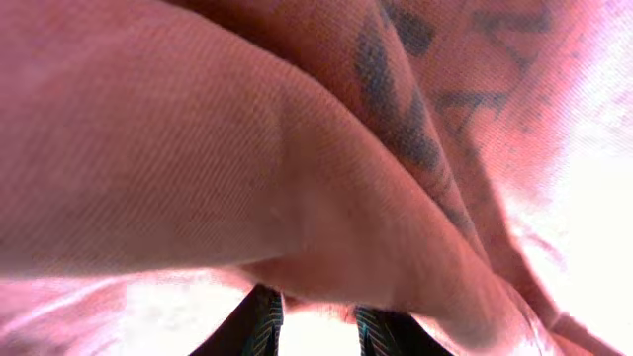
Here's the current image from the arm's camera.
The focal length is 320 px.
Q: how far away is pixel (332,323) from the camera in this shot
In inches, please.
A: around 4.2 inches
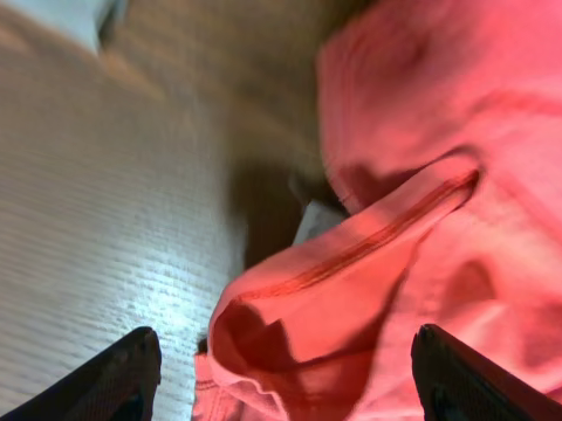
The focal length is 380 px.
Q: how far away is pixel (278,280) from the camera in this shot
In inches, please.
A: around 6.0 inches
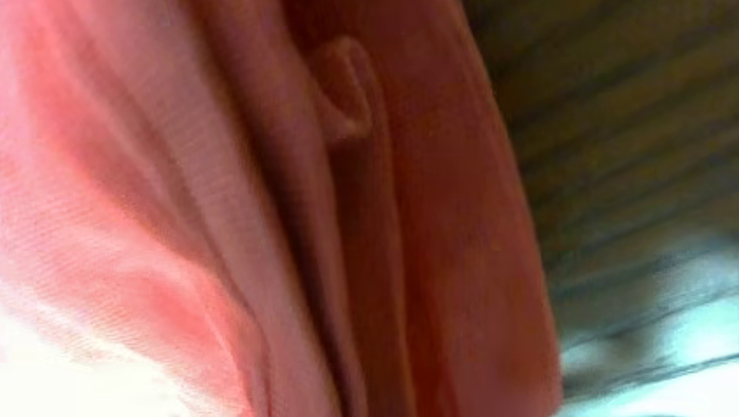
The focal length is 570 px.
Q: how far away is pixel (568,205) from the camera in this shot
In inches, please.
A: around 2.9 inches
